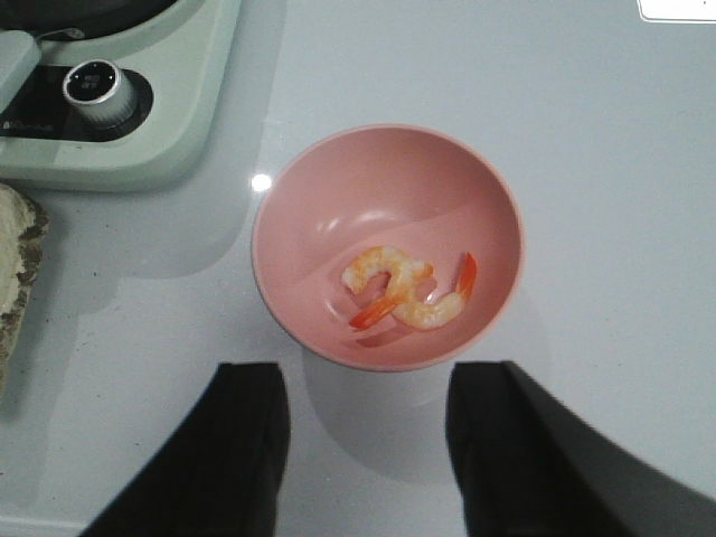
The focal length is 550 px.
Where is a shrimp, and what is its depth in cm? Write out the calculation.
Position in the image: (421, 316)
Endpoints: (405, 323), (476, 275)
Apparent span = √((476 - 405)² + (323 - 275)²) = 86 px
Physical span ≈ 4.6 cm
Depth = focal length · physical span / apparent span = 550 · 4.6 / 86 = 29.4 cm
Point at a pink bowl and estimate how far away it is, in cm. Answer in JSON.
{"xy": [404, 187], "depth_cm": 31.8}
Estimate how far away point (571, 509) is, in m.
0.072
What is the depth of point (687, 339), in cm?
30.0
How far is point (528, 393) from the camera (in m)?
0.092
